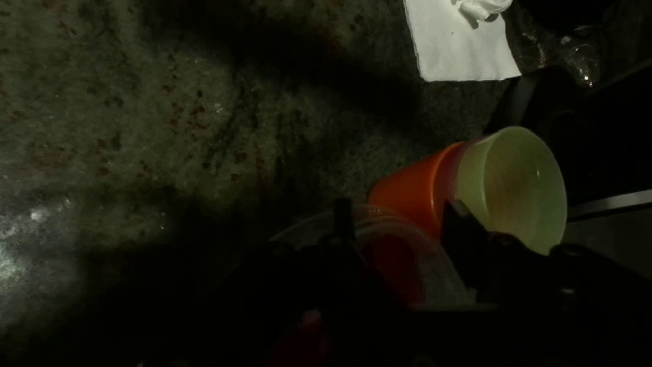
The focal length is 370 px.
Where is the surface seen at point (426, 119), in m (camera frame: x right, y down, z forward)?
(0.091, -0.061, 0.348)

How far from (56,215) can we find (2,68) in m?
0.081

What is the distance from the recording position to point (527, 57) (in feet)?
1.452

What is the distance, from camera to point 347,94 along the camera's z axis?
305 mm

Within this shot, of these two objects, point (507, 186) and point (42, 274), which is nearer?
point (42, 274)

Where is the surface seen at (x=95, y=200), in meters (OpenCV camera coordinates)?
(-0.129, 0.008, 0.207)

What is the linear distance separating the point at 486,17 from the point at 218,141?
0.314 metres

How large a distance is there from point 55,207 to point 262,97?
0.461ft

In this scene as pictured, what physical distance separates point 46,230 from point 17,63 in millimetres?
90

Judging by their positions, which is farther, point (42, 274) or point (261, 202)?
point (261, 202)

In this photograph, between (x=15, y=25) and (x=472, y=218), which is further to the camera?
(x=15, y=25)

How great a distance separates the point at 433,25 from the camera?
36.6 cm

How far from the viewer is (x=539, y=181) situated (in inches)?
9.01

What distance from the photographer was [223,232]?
240 mm

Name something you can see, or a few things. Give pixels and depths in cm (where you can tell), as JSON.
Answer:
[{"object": "nested cups", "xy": [461, 179], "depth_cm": 20.3}, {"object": "clear container", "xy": [437, 277]}]

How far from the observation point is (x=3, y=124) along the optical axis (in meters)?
0.191

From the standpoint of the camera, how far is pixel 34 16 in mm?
204

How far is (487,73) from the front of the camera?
15.71 inches
